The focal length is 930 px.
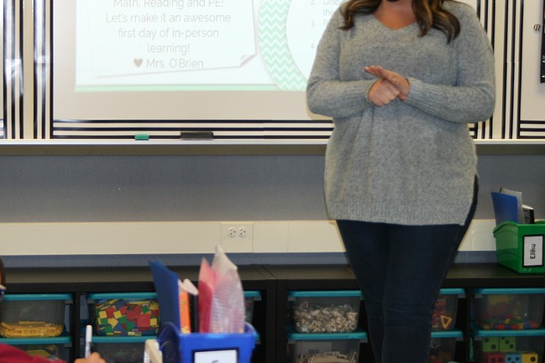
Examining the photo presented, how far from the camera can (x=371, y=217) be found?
232 cm

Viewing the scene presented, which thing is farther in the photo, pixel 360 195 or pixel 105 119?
pixel 105 119

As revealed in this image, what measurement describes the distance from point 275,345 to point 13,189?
51.5 inches

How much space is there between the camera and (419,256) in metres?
2.31

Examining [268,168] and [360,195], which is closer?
[360,195]

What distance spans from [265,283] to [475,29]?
5.31ft

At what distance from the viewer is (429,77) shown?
95.4 inches

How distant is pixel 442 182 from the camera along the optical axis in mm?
2340

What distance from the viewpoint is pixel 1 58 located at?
378 centimetres

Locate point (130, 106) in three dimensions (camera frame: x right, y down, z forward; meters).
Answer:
(-0.59, -0.31, 3.86)

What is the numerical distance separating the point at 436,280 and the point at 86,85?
202 centimetres

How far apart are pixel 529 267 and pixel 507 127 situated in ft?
2.03

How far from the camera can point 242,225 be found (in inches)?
160

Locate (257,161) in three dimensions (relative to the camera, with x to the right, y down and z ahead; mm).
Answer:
(-67, -89, 4141)

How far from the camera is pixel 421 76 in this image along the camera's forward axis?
2.42 m

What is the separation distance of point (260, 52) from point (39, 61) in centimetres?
92

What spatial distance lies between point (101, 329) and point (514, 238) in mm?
1780

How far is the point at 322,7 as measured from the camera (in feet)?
13.0

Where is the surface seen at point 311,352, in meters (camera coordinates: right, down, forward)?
(0.16, 0.71, 3.87)

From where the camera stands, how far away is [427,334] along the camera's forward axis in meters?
2.29

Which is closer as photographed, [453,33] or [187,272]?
[453,33]
